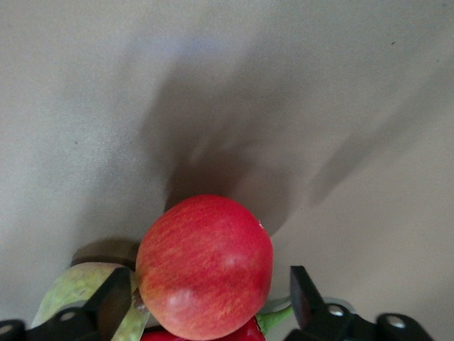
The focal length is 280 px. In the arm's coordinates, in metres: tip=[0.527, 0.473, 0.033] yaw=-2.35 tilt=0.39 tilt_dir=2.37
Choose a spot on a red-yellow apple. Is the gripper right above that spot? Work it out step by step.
Red-yellow apple: at (206, 266)
Spot straight below the gripper: (210, 271)
Offset right in the image ≈ -0.001 m
Offset up in the image ≈ 0.026 m
Image right, in the arm's axes = (cos(yaw), sin(yaw)) = (cos(-2.35), sin(-2.35)) = (-0.703, -0.711)
Image up, in the arm's axes = (-sin(yaw), cos(yaw)) = (0.711, -0.703)
Move = offset right × image right + offset up × image up = -0.001 × (-0.703, -0.711) + 0.026 × (0.711, -0.703) = (0.019, -0.018) m
Target = tip + move = (0.527, 0.473) + (0.019, -0.018) = (0.546, 0.455) m
Length of the move = √(0.019² + (-0.018)²) = 0.026 m
Lined up (within 0.02 m)? 0.026 ≥ 0.02, so no
